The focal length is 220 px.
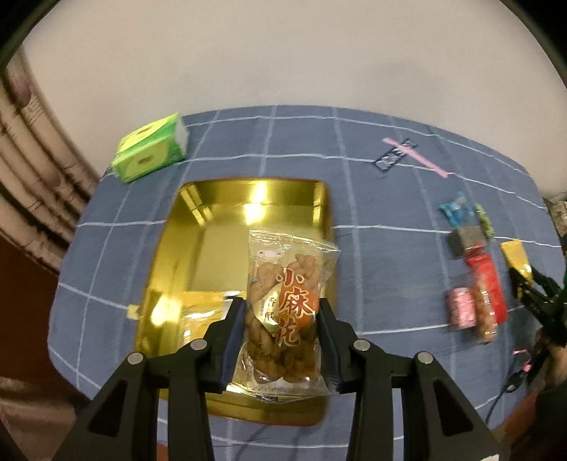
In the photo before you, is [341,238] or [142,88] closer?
[341,238]

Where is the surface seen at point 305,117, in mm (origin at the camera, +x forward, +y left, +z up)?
(365, -50, 243)

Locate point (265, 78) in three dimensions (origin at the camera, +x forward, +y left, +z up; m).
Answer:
(0.343, 0.029, 0.333)

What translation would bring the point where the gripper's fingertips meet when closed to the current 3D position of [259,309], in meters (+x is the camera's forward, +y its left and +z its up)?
(-0.025, 0.010, 0.002)

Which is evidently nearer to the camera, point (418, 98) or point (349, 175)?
point (349, 175)

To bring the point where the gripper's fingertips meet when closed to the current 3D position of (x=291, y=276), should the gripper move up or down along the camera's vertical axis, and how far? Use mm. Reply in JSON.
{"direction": "up", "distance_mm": 18}

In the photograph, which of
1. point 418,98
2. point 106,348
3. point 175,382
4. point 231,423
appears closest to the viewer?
point 175,382

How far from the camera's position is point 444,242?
0.23m

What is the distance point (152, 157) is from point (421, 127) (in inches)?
21.28

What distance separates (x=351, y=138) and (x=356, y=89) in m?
0.13

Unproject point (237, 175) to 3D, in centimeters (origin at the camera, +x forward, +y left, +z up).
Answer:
(30.3, 6.1, 10.1)

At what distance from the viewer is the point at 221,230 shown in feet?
0.85

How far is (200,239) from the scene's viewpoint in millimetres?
255

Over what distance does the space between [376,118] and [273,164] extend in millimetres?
257

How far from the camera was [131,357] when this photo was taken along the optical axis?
60mm

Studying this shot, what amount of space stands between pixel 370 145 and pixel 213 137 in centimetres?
28.0

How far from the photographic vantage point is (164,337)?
19.5 cm

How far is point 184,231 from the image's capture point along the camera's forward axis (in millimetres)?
249

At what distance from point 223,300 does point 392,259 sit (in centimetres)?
19.3

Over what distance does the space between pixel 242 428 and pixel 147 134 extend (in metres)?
0.44

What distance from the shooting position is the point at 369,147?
0.32 meters

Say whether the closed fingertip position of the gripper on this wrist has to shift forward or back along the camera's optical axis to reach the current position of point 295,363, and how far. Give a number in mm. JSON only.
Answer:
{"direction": "back", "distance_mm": 34}

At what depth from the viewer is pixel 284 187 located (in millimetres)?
241

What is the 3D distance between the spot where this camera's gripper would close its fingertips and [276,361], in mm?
41

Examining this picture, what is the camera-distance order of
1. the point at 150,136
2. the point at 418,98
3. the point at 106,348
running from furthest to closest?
the point at 418,98 > the point at 150,136 > the point at 106,348

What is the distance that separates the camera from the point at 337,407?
16.2 centimetres

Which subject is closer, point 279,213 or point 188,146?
point 279,213
